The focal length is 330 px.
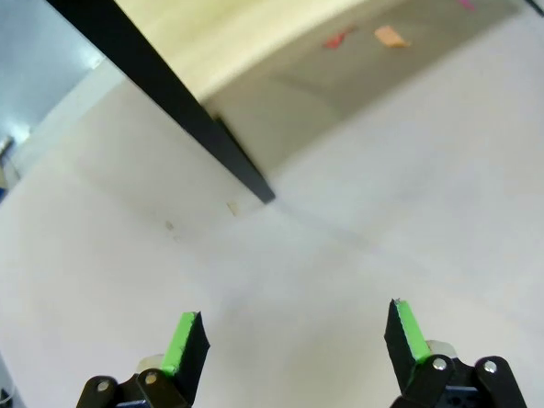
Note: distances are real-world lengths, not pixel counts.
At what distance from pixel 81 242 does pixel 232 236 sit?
0.163 m

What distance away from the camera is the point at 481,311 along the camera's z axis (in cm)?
23.3

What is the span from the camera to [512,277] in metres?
0.233

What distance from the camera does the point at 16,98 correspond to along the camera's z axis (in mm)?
1265

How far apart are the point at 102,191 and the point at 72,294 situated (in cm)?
11.2

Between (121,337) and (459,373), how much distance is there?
28.7 cm

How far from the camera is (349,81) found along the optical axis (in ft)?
0.942

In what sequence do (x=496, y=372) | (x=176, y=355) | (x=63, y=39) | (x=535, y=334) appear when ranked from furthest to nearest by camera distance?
(x=63, y=39) > (x=535, y=334) > (x=176, y=355) > (x=496, y=372)

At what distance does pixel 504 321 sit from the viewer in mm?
227

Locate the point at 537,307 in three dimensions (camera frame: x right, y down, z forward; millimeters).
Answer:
(243, 90, 223)

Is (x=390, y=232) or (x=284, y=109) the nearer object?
(x=390, y=232)

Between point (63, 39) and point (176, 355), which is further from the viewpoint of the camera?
point (63, 39)

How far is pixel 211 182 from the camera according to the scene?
28.9 cm

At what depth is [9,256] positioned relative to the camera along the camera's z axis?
0.315 metres

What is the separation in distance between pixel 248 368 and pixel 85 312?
6.89 inches

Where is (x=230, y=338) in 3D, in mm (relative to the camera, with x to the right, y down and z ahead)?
(-36, 113, 261)

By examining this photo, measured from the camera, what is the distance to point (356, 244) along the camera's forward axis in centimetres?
26.0

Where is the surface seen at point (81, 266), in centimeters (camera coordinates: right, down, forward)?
(-19.4, 6.1, 29.5)

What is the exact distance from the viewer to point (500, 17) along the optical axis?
27.6 cm

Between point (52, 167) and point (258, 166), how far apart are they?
0.244 metres

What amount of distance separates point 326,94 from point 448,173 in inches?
5.08

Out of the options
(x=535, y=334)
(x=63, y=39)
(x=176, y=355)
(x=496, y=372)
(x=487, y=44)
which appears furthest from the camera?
(x=63, y=39)

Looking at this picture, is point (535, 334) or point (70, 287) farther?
point (70, 287)
